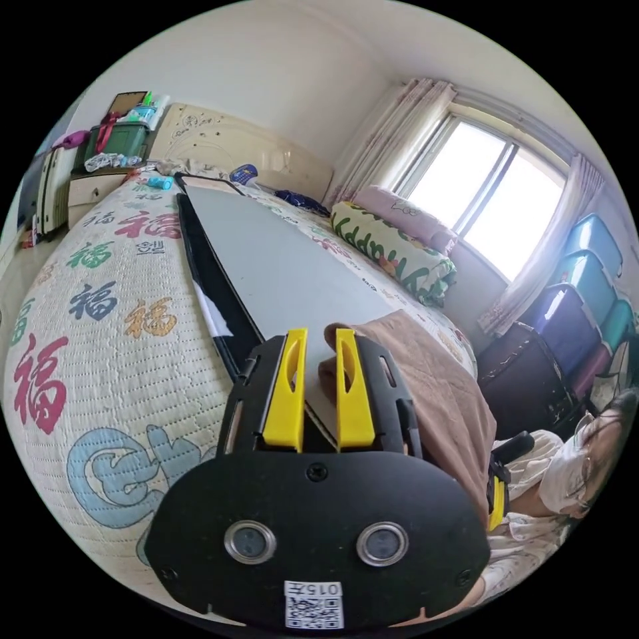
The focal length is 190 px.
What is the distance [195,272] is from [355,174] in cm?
247.8

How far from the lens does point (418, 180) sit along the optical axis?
1.734 metres

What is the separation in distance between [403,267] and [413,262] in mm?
81

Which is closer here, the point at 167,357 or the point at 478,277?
the point at 167,357

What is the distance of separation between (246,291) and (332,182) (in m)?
2.784

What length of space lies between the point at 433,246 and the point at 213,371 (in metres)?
1.472

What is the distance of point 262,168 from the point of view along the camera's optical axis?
1.619 meters

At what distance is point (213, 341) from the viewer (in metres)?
0.223

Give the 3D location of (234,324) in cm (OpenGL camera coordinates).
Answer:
(-12.7, 0.1, -25.5)

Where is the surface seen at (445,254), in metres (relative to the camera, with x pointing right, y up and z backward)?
(0.928, 0.528, -1.159)

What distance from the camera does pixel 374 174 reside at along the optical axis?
167.6cm

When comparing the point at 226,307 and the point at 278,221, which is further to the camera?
the point at 278,221

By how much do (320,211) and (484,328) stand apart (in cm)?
216.2

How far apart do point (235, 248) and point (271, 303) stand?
0.709 feet

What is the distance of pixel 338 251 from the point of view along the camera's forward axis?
2.963 feet

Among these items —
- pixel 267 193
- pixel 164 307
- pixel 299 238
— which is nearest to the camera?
pixel 164 307

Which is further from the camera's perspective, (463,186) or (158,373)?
(463,186)

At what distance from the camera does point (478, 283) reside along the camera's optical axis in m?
1.329

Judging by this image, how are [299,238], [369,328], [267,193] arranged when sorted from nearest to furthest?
[369,328] < [299,238] < [267,193]

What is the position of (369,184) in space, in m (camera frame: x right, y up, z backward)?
(0.545, 1.606, -1.744)

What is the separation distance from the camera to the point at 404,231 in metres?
1.240

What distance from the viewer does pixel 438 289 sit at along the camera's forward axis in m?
1.177

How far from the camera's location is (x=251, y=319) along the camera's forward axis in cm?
27.8
